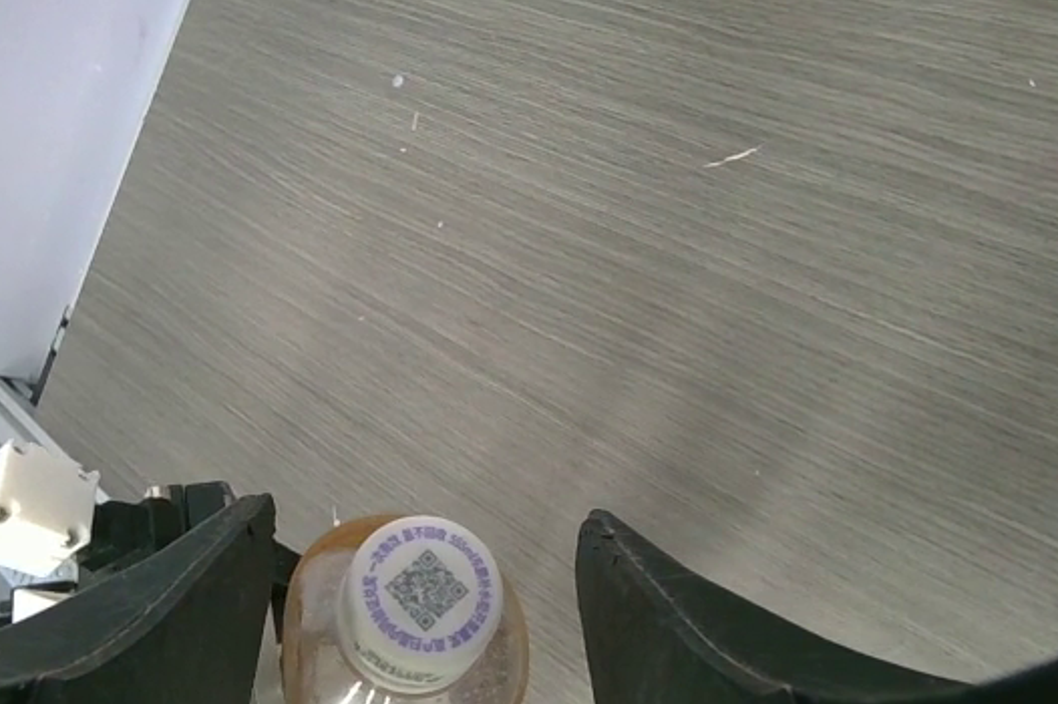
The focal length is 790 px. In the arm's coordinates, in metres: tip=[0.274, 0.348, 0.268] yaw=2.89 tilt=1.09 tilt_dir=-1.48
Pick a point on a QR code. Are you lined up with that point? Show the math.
QR code: at (425, 590)
Spot straight below the gripper: (431, 524)
Offset right in the image: about 0.000 m
Offset up in the image: about -0.013 m
Image right, in the arm's axes = (cos(yaw), sin(yaw)) = (cos(2.89), sin(2.89)) = (-0.969, 0.249)
Image up, in the arm's axes = (-sin(yaw), cos(yaw)) = (-0.249, -0.969)
Move = offset right * image right + offset up * image up = 0.000 * (-0.969, 0.249) + (-0.013) * (-0.249, -0.969) = (0.003, 0.013) m
Goal = tip + move = (0.274, 0.348) + (0.003, 0.013) = (0.277, 0.361) m
Distance to move = sqrt(0.003^2 + 0.013^2) = 0.013 m
Lined up (within 0.02 m)? 0.013 < 0.02, so yes
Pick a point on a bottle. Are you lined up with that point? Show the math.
Bottle: at (403, 642)
Spot straight below the gripper: (431, 524)
Offset right in the image: about -0.001 m
Offset up in the image: about -0.022 m
Image right, in the arm's axes = (cos(yaw), sin(yaw)) = (cos(2.89), sin(2.89)) = (-0.969, 0.249)
Image up, in the arm's axes = (-sin(yaw), cos(yaw)) = (-0.249, -0.969)
Move = offset right * image right + offset up * image up = -0.001 * (-0.969, 0.249) + (-0.022) * (-0.249, -0.969) = (0.006, 0.021) m
Goal = tip + move = (0.274, 0.348) + (0.006, 0.021) = (0.280, 0.369) m
Distance to move = sqrt(0.006^2 + 0.021^2) = 0.022 m
Lined up (within 0.02 m)? 0.022 >= 0.02, so no
